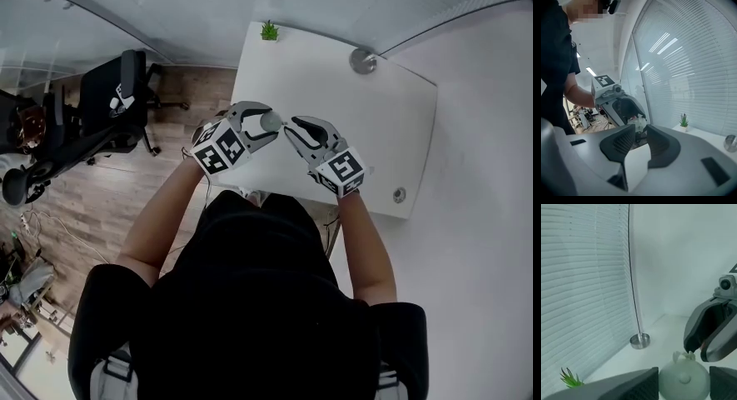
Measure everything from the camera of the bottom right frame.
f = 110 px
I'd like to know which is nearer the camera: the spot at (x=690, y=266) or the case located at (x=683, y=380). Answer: The case located at (x=683, y=380).
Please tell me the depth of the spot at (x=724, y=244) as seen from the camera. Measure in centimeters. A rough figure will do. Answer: About 46 cm from the camera.
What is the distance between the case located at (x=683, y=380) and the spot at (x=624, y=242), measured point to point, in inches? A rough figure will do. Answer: They're about 23 in apart.
